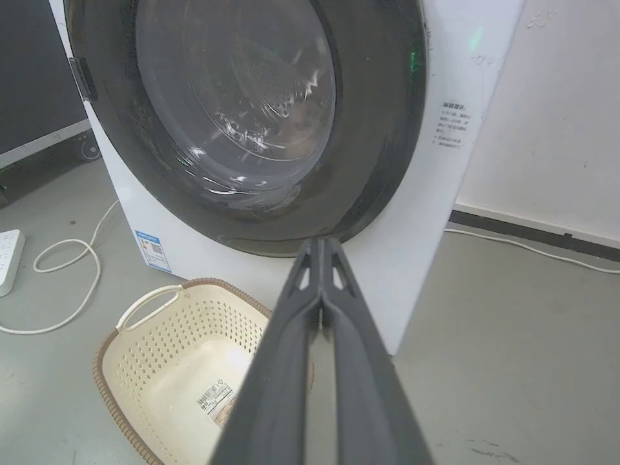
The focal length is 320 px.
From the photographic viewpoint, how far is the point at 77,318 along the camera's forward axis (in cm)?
68.5

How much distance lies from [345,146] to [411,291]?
0.26 m

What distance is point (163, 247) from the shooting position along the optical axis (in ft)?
2.27

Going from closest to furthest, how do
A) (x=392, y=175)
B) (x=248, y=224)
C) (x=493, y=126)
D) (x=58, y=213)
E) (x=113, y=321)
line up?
(x=392, y=175), (x=248, y=224), (x=113, y=321), (x=493, y=126), (x=58, y=213)

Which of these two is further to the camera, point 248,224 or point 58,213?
point 58,213

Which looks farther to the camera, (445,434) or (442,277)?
(442,277)

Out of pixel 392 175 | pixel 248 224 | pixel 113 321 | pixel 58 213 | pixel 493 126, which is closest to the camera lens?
pixel 392 175

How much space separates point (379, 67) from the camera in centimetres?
28.6

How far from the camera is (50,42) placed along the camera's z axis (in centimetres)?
95.8

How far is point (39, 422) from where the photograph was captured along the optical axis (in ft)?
1.71

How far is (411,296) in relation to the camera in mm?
493

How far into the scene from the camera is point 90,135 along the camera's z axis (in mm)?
1215

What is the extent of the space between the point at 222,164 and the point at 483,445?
0.64 m

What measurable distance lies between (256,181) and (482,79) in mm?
332

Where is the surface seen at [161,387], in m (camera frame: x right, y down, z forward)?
(-0.270, 0.280, 0.569)

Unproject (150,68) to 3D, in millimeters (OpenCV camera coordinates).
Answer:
(-234, -241, 457)

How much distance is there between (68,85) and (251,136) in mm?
980

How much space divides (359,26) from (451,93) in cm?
11.3

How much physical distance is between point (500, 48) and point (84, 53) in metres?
0.52

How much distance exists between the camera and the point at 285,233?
0.46 m

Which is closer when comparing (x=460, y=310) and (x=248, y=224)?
(x=248, y=224)

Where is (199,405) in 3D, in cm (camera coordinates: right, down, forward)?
(-19.3, 30.1, 54.8)

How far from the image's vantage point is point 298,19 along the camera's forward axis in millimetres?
346
